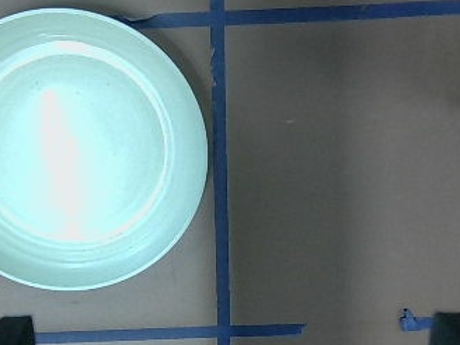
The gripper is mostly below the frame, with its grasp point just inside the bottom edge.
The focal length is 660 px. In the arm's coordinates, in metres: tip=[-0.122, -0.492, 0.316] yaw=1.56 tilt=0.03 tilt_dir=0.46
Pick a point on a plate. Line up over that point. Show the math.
Plate: pixel (62, 138)
Where the gripper would land: (204, 131)
Gap right in the picture ≈ -0.100 m
Gap up in the picture ≈ -0.005 m
Picture right, in the arm's axes = (cos(yaw), sin(yaw)) = (cos(1.56), sin(1.56)) = (0.011, 1.000)
Picture up, in the arm's axes = (-sin(yaw), cos(yaw)) = (-1.000, 0.011)
Move = gap right × picture right + gap up × picture up = -0.100 × (0.011, 1.000) + (-0.005) × (-1.000, 0.011) = (0.004, -0.100) m
New position = tip + move = (-0.122, -0.492) + (0.004, -0.100) = (-0.118, -0.592) m
Length of the move = √(0.004² + (-0.100)²) = 0.100 m
Already lined up (within 0.02 m)? 0.100 ≥ 0.02, so no
